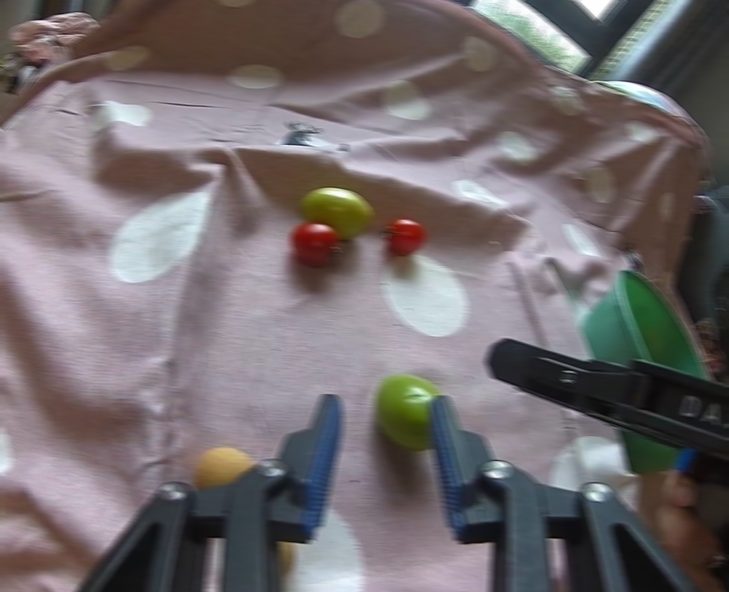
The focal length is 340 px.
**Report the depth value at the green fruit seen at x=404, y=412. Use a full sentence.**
The green fruit seen at x=404, y=412 lies at roughly 14.4 cm from the camera.

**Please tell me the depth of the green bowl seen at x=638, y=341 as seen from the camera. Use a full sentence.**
The distance from the camera to the green bowl seen at x=638, y=341 is 17.4 cm.

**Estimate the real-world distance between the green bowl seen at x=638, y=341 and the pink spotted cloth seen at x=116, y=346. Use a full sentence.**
Measured in 3D, the distance from the green bowl seen at x=638, y=341 to the pink spotted cloth seen at x=116, y=346 is 30.2 cm.

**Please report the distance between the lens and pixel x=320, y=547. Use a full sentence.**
Relative to the camera, pixel x=320, y=547 sits at a depth of 11.8 cm.

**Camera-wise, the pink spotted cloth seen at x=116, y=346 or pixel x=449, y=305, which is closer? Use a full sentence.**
In this photo, of the pink spotted cloth seen at x=116, y=346 and pixel x=449, y=305, the one closer to the camera is the pink spotted cloth seen at x=116, y=346.

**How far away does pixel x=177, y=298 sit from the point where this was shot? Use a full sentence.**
Pixel x=177, y=298 sits 13.4 cm from the camera.

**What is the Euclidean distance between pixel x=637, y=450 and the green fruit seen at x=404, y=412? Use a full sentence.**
Measured in 3D, the distance from pixel x=637, y=450 to the green fruit seen at x=404, y=412 is 19.6 cm.

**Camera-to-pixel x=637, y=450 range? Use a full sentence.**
Pixel x=637, y=450 has a depth from the camera of 17.0 cm.

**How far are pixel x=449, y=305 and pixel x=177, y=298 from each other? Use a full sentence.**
Going straight from pixel x=449, y=305 to pixel x=177, y=298 covers 17.8 cm.

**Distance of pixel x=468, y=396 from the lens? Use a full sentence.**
Pixel x=468, y=396 is at a depth of 19.4 cm.

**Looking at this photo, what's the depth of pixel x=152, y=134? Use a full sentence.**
The distance between the lens and pixel x=152, y=134 is 22.6 cm.

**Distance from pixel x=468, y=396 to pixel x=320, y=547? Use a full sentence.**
The distance from pixel x=320, y=547 to pixel x=468, y=396 is 12.5 cm.

